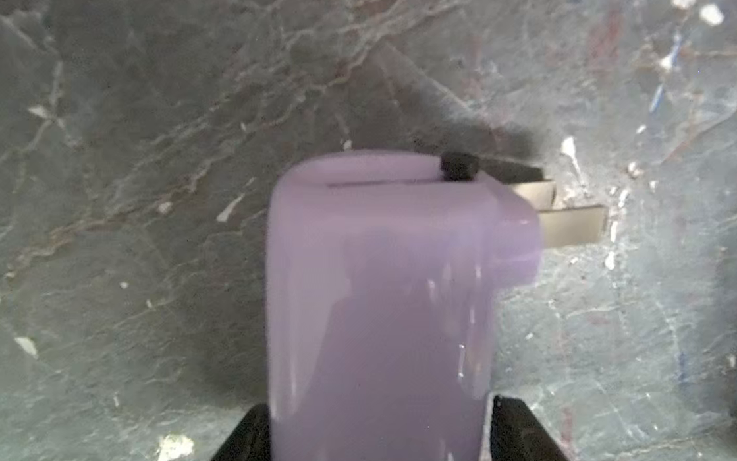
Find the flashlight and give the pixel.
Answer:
(371, 297)

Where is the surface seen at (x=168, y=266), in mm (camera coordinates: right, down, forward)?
(-39, 6, 89)

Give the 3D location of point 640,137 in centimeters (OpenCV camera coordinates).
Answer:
(5.1, -1.6, 7.9)

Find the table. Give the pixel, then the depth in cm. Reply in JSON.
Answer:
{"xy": [98, 112], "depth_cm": 7.6}

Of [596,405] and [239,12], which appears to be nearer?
[239,12]

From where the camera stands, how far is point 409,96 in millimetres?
76

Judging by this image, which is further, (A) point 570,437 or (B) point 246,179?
(A) point 570,437

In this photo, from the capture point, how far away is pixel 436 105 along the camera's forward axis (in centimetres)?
7.7

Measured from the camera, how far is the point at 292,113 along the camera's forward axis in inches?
3.03

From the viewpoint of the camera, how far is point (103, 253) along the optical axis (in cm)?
8.8

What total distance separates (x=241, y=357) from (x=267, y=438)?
21 millimetres

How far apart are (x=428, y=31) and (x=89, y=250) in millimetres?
74

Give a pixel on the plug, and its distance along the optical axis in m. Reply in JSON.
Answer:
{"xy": [569, 221], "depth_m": 0.085}

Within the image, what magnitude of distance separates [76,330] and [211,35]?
64 mm

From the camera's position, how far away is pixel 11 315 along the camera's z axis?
9.4cm

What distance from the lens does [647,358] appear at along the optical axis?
102 millimetres

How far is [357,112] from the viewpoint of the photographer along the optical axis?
0.077 meters

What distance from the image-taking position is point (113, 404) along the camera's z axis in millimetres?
104
